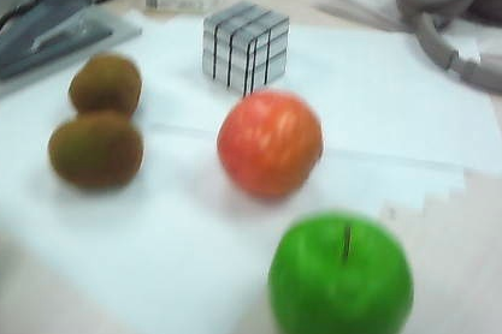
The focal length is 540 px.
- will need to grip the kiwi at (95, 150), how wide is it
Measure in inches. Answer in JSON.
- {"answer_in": 2.7}
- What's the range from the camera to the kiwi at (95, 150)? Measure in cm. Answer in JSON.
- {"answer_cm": 39.2}
